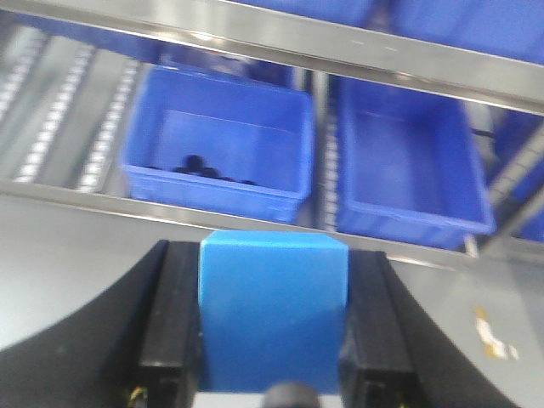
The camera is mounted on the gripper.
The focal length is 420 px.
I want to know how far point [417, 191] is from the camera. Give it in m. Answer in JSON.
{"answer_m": 1.104}
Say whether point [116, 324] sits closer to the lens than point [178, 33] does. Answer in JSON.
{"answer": true}
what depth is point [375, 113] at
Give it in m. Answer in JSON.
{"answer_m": 1.302}
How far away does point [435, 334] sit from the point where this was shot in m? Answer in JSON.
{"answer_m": 0.081}
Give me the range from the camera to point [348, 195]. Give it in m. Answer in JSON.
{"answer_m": 0.946}
